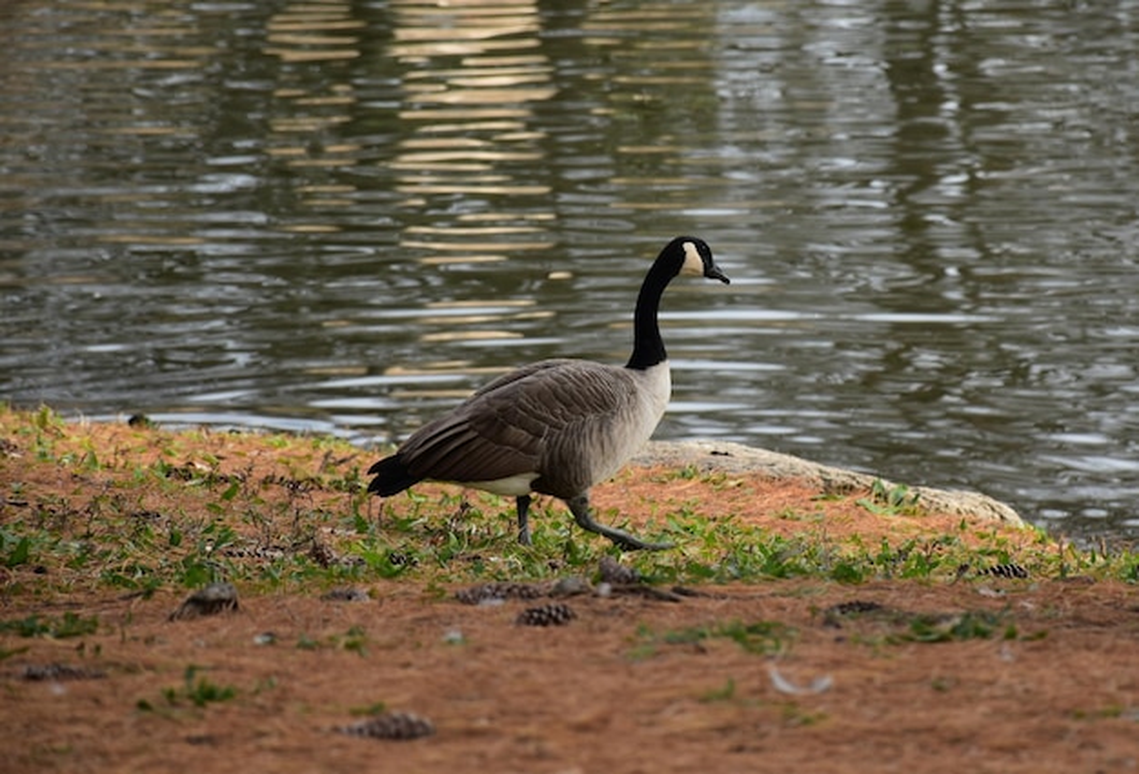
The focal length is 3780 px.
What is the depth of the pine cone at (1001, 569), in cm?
1935.9
